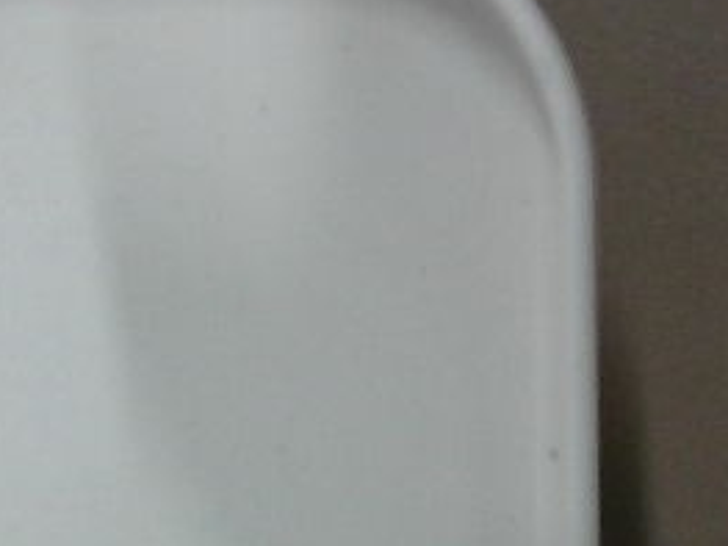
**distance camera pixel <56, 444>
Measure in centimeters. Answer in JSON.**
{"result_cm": 18.1}

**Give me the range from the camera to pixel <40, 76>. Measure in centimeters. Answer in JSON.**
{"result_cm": 17.7}

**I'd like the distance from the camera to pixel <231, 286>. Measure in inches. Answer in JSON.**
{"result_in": 6.7}

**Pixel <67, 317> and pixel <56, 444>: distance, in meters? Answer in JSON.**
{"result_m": 0.017}

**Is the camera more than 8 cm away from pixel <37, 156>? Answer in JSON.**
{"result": true}

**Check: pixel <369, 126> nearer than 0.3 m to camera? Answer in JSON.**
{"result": true}

